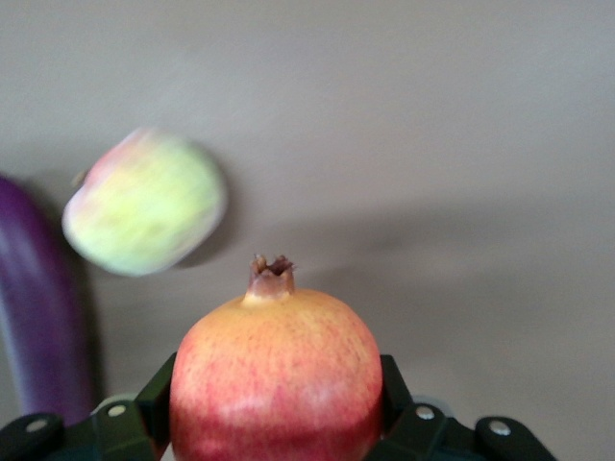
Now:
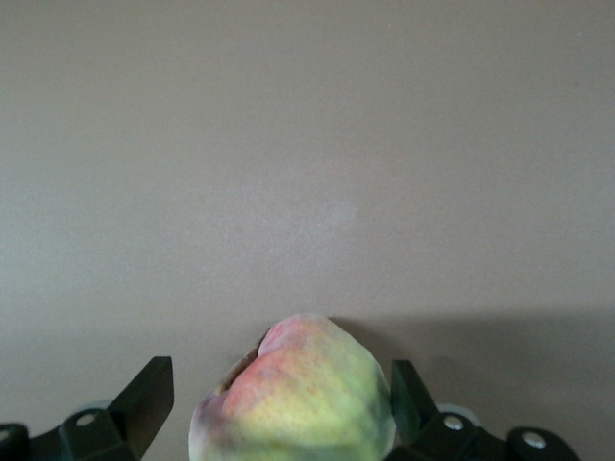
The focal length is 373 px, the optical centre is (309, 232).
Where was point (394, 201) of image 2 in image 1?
[213, 42]
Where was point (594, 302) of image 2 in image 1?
[356, 109]
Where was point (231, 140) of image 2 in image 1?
out of view
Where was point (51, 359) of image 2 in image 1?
out of view
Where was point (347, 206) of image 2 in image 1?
[175, 48]
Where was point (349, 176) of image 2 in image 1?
[174, 21]
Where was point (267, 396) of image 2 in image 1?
[112, 172]
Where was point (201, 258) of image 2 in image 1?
[54, 106]
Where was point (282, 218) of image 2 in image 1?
[122, 63]
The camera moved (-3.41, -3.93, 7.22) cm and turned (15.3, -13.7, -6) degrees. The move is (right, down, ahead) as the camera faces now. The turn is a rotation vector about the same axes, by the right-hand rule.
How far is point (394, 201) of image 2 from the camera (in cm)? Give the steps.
Match in image 1: (213, 42)
Lens distortion: small
Corrected for the turn = (213, 42) rotated by (-15.3, 13.7, 6) degrees = (322, 155)
Parallax in x = 322 - 394 = -72 px
Pixels from centre = 322 - 309 = 13 px
Depth = (focal length * move right - pixels from centre * move ahead) / parallax = (373 * (-3.41) - 13 * 7.22) / (-72) = (-1271.93 - 93.86) / (-72) = -1365.79 / (-72) = 19.0 cm
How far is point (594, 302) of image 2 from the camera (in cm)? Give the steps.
Match in image 1: (356, 109)
Lens distortion: small
Corrected for the turn = (356, 109) rotated by (-15.3, 13.7, 6) degrees = (455, 219)
Parallax in x = 455 - 594 = -139 px
Pixels from centre = 455 - 309 = 146 px
Depth = (focal length * move right - pixels from centre * move ahead) / parallax = (373 * (-3.41) - 146 * 7.22) / (-139) = (-1271.93 - 1054.12) / (-139) = -2326.05 / (-139) = 16.7 cm
